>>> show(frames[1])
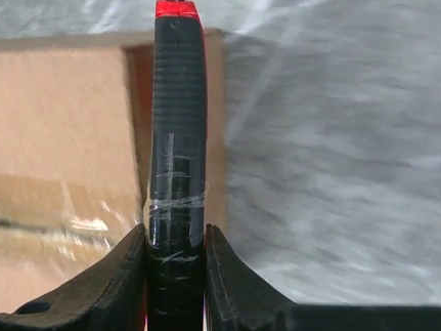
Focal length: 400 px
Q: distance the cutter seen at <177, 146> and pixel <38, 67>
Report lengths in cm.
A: 6.7
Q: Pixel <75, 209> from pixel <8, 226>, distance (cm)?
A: 4.4
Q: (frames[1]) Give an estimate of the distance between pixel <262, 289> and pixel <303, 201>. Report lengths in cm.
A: 16.0
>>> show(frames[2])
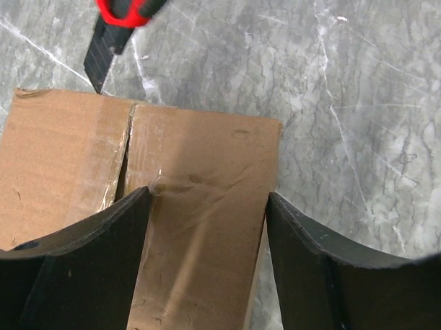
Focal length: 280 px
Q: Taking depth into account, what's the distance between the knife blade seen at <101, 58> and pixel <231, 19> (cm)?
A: 16.6
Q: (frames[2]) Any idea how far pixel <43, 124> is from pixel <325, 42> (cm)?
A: 23.0
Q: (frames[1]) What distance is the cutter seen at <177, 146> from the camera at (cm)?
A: 11.8
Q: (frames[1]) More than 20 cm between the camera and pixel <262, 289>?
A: No.
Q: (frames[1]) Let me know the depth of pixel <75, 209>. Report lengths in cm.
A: 16.3
